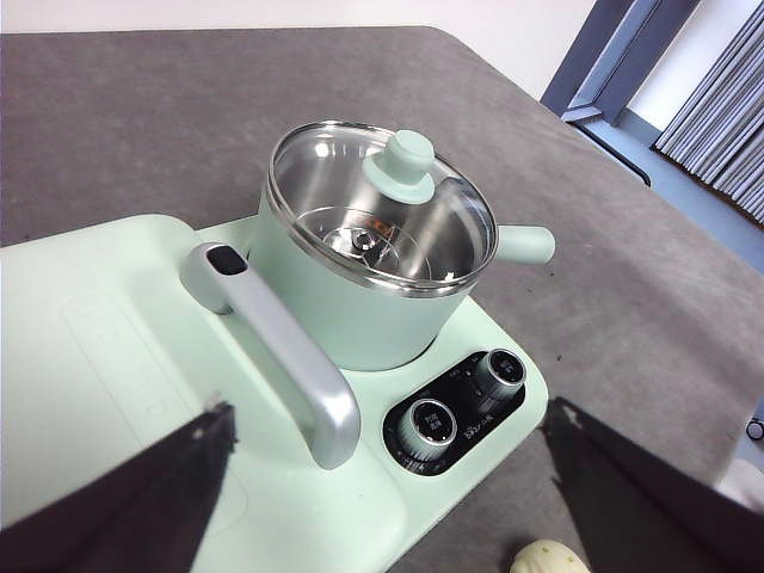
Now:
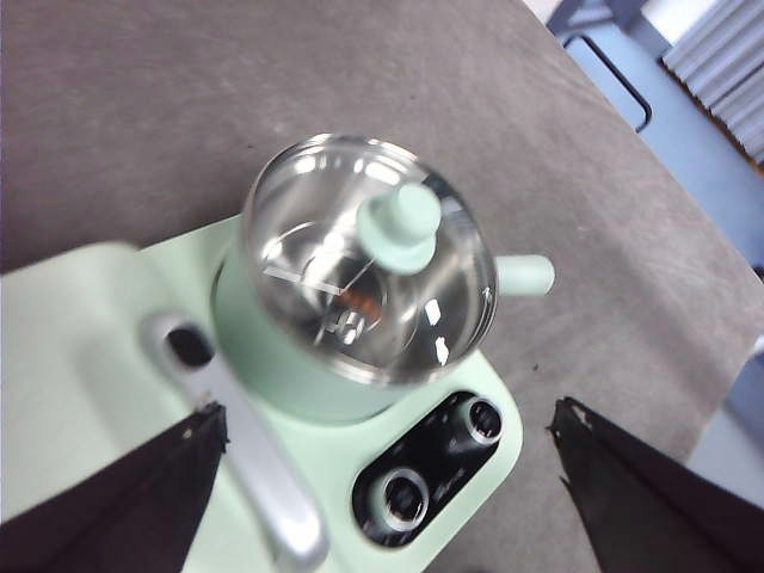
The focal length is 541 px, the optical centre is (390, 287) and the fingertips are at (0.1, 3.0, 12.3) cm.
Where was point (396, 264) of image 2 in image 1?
[401, 196]
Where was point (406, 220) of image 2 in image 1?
[405, 153]
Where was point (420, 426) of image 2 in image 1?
[445, 377]
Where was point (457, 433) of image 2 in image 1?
[482, 383]
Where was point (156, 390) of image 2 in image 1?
[199, 313]
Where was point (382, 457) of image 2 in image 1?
[410, 398]
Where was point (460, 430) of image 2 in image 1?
[484, 381]
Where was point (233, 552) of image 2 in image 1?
[275, 438]
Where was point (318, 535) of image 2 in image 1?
[351, 408]
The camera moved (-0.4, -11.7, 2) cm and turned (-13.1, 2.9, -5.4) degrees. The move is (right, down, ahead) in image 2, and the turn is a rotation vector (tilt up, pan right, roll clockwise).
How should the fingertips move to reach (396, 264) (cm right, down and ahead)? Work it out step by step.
Match in image 1: (401, 196)
Lens distortion: small
Without the rotation = (401, 196) rotated by (13.1, -2.9, 5.4) degrees = (389, 62)
Disparity in y = 62 − 264 = -202 px
Pixels from centre = 62 − 287 = -225 px
Depth = (focal length × move down − pixels from centre × move ahead) / disparity = (541 × (-11.7) − (-225) × 2) / (-202) = (-6329.7 − (-450)) / (-202) = -5879.7 / (-202) = 29.1 cm
Right of the camera = (x − centre x) × depth / focal length = (396 − 390) × 29.1 / 541 = 0.3 cm
Down from the camera = (y − centre y) × depth / focal length = (264 − 287) × 29.1 / 541 = -1.2 cm
Offset = (right, down, depth) − fingertips = (0.3, -1.2, 29.1) − (0.1, 3.0, 12.3) = (0.2, -4.2, 16.8) cm
Between the fingers? no
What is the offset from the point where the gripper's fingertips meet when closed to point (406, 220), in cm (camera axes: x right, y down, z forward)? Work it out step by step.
Match in image 1: (405, 153)
Lens distortion: small
Without the rotation = (405, 153) rotated by (13.1, -2.9, 5.4) degrees = (397, 12)
Disparity in y = 12 − 220 = -208 px
Pixels from centre = 12 − 287 = -275 px
Depth = (focal length × move down − pixels from centre × move ahead) / disparity = (541 × (-11.7) − (-275) × 2) / (-208) = (-6329.7 − (-550)) / (-208) = -5779.7 / (-208) = 27.8 cm
Right of the camera = (x − centre x) × depth / focal length = (406 − 390) × 27.8 / 541 = 0.8 cm
Down from the camera = (y − centre y) × depth / focal length = (220 − 287) × 27.8 / 541 = -3.4 cm
Offset = (right, down, depth) − fingertips = (0.8, -3.4, 27.8) − (0.1, 3.0, 12.3) = (0.7, -6.4, 15.5) cm
Between the fingers? no
